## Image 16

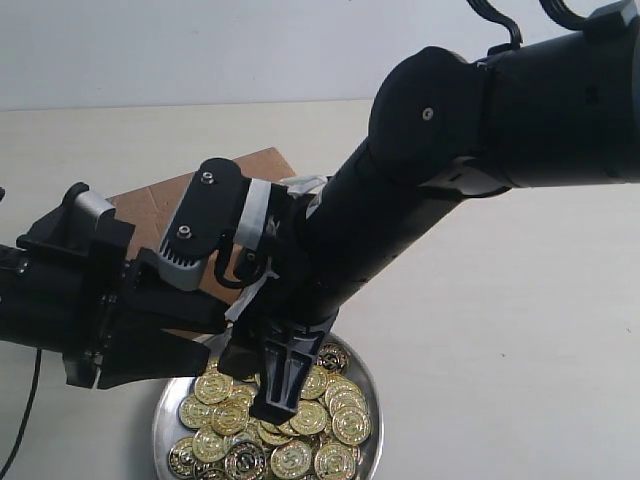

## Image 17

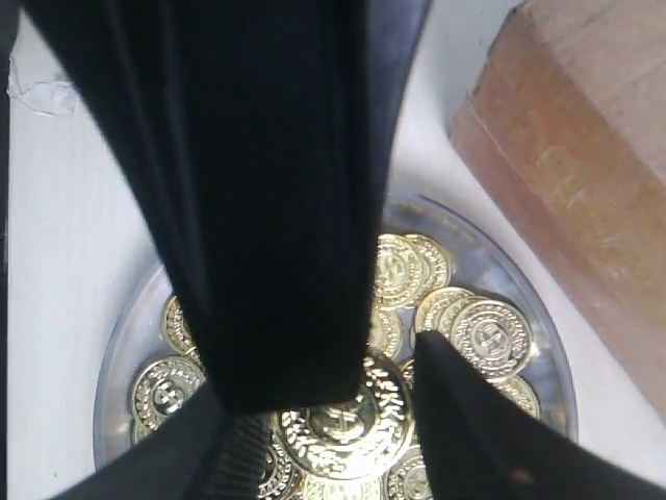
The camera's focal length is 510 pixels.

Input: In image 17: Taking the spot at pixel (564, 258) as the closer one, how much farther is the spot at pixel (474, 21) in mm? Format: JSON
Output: {"answer_mm": 55}
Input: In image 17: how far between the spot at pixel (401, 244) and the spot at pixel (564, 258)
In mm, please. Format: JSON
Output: {"answer_mm": 70}
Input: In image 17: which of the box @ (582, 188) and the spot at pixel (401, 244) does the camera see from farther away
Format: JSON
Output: {"answer": "spot at pixel (401, 244)"}
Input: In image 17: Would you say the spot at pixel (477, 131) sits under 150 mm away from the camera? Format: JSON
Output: {"answer": false}
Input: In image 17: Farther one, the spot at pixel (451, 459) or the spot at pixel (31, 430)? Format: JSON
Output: {"answer": "spot at pixel (31, 430)"}
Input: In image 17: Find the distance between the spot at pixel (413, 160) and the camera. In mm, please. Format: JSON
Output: {"answer_mm": 258}
